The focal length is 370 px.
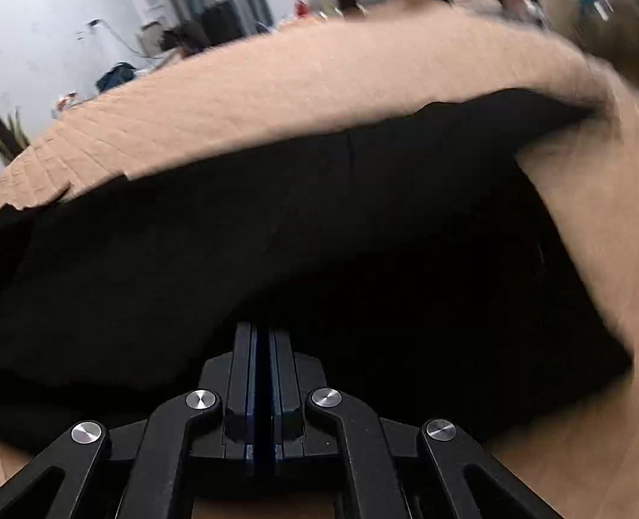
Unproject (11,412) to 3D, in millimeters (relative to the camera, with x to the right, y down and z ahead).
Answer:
(-167, 93, 139)

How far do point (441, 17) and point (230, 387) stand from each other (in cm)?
58.4

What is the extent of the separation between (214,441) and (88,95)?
266.1 cm

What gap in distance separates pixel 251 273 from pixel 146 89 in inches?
21.91

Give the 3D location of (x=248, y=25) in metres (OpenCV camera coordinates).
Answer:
(-0.726, -2.662, 3.530)

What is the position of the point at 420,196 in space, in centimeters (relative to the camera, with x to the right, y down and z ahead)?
(4.3, -2.6, 15.0)

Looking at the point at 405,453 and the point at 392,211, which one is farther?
the point at 392,211

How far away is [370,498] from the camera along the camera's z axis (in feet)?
0.170

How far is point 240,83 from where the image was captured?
0.414 metres

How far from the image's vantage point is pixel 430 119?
0.177m

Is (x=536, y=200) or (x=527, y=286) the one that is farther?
(x=536, y=200)

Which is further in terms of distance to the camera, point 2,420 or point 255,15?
point 255,15

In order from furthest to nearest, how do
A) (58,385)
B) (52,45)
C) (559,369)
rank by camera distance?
(52,45)
(58,385)
(559,369)

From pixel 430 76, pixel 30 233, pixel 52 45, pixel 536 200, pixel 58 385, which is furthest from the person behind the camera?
pixel 52 45

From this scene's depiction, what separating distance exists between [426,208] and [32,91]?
228.6 centimetres

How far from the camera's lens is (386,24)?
485 mm

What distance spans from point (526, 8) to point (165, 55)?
2.938m

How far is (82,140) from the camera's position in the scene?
444mm

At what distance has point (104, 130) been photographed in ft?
1.448

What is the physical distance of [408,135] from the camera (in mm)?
175

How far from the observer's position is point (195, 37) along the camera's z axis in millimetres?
3080

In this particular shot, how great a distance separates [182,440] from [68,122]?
0.747 meters

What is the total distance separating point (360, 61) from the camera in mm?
377
